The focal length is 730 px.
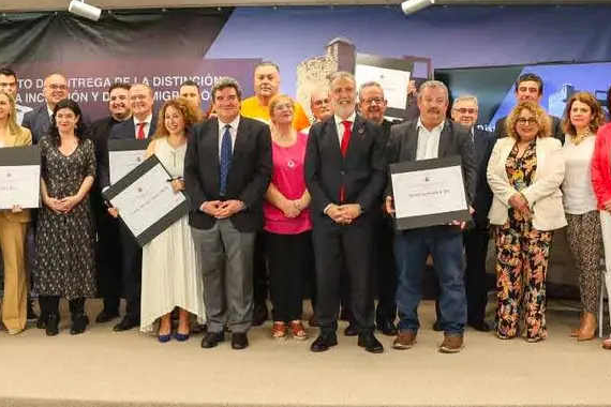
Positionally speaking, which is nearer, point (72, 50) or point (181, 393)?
point (181, 393)

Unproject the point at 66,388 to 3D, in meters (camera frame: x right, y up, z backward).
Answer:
(-1.14, -0.88, -3.47)

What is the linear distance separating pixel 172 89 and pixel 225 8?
3.05ft

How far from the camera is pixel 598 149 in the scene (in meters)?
4.38

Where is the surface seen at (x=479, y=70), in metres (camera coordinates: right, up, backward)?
(1.55, 1.20, -6.54)

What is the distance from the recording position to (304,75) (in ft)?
22.4

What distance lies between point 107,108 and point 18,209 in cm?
278

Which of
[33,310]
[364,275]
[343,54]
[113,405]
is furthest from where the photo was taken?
[343,54]

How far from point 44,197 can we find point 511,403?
2.91 meters

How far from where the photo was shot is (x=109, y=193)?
431cm

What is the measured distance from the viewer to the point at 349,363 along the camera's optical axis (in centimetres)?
392

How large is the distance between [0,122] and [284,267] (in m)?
2.00

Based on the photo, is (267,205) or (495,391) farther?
(267,205)

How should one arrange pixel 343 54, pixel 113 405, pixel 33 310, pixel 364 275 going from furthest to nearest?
pixel 343 54, pixel 33 310, pixel 364 275, pixel 113 405

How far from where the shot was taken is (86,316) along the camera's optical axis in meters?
4.72

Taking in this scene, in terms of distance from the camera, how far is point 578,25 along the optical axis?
6.82m

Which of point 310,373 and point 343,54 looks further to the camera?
point 343,54

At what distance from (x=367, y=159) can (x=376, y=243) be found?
0.55 metres

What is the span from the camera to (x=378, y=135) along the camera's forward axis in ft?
13.5

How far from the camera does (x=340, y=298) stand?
14.2ft

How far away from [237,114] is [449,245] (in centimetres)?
141

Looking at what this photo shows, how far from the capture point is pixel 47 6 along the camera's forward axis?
21.5ft

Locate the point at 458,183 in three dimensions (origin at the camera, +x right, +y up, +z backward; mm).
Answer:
(829, 113, -4037)
